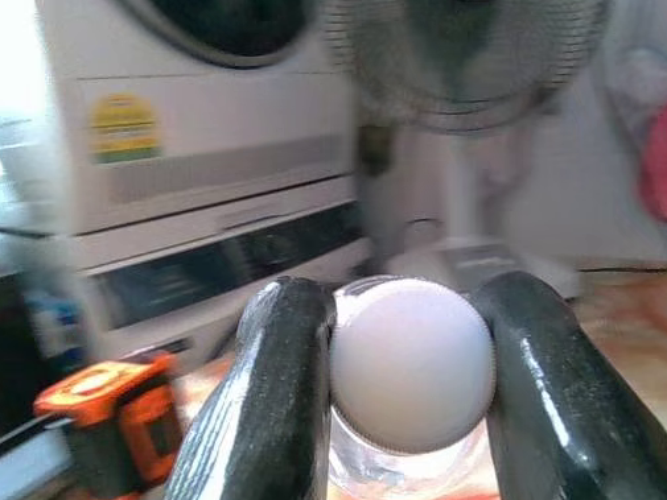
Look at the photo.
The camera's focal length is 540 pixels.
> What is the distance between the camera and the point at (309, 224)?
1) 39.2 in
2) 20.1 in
1
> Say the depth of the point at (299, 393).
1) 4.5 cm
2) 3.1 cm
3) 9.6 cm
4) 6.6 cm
4
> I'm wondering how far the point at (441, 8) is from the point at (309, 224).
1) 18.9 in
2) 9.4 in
1
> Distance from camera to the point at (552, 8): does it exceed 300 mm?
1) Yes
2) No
1
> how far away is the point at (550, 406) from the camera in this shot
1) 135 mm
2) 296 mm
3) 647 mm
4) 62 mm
4
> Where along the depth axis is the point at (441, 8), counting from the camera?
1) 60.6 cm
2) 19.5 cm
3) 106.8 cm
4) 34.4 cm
1
